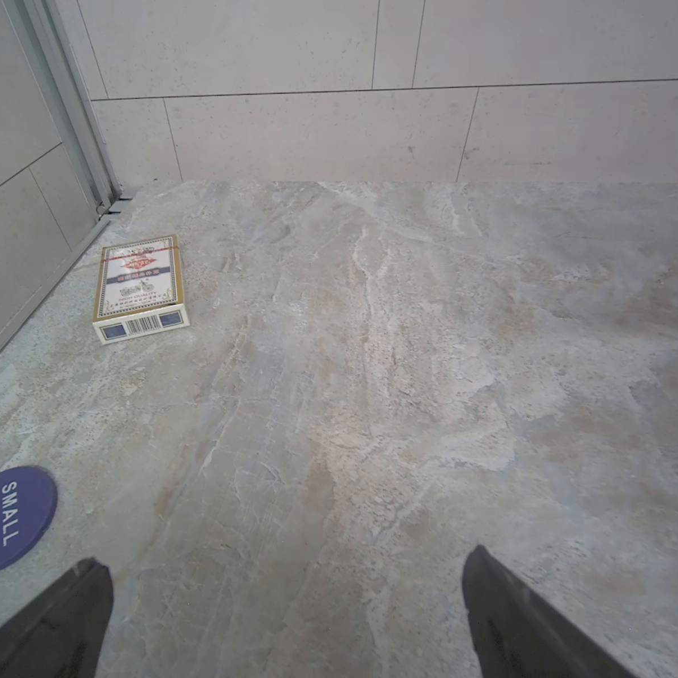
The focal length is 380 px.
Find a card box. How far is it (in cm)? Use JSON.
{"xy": [141, 287], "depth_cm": 26.1}
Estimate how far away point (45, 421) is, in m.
0.21
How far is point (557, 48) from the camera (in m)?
0.33
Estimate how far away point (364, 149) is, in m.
0.39
